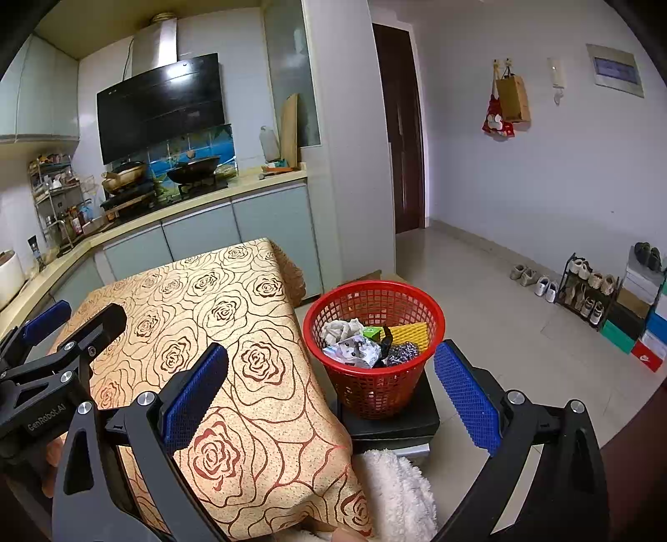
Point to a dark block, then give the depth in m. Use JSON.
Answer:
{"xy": [396, 419], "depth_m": 0.391}

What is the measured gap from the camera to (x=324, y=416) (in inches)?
9.27

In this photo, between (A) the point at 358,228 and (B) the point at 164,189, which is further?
(B) the point at 164,189

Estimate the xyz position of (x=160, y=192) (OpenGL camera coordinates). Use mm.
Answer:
(-1135, 541, -1370)

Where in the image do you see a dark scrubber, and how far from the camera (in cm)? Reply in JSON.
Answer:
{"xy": [402, 350], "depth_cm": 34.6}

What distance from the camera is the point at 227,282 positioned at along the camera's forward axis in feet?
1.677

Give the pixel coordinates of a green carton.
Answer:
(372, 332)

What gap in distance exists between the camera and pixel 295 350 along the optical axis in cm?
32.3

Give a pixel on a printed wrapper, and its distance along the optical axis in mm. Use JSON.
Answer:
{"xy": [354, 352], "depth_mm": 346}

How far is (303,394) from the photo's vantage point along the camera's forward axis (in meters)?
0.262

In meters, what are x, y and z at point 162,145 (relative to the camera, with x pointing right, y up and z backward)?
(-1.093, 0.833, -1.243)

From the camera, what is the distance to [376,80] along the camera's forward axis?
87.3 centimetres

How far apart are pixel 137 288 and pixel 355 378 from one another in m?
0.603

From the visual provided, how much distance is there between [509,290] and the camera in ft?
4.580

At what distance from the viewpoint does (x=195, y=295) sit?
47.5 cm

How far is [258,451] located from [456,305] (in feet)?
4.666

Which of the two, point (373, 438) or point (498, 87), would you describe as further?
point (498, 87)

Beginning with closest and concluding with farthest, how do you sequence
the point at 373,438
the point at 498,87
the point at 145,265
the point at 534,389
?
1. the point at 373,438
2. the point at 534,389
3. the point at 145,265
4. the point at 498,87

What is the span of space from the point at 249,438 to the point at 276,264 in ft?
1.281

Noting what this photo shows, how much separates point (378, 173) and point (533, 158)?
4.034 ft

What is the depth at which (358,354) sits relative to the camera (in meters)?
0.345
